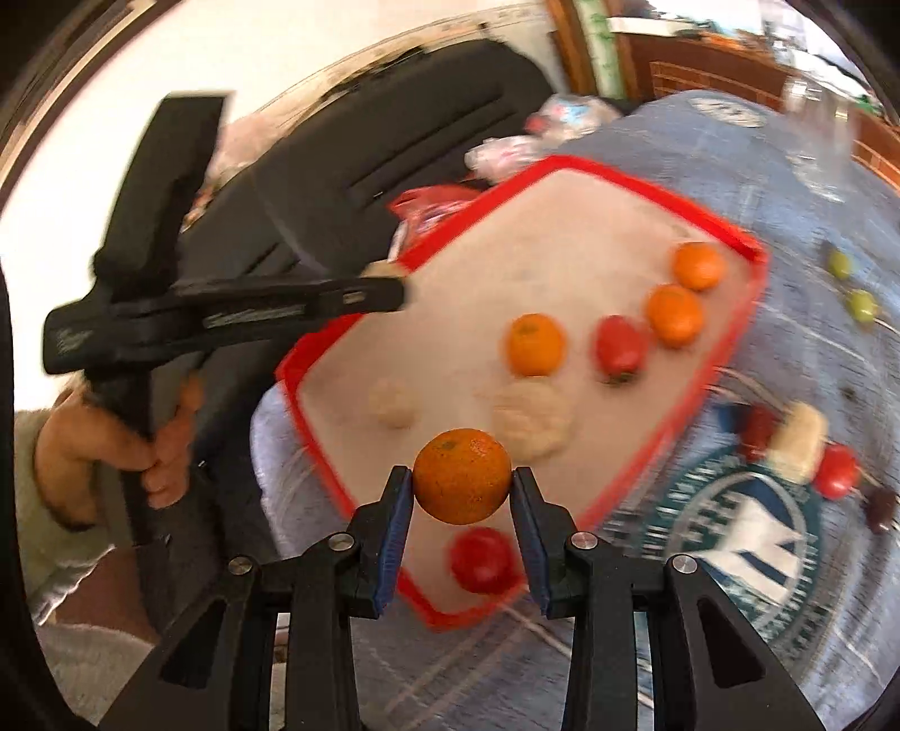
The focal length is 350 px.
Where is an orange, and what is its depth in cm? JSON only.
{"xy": [462, 475], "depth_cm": 11.2}
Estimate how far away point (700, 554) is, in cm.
12.0
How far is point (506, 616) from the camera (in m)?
0.14
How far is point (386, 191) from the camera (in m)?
0.79
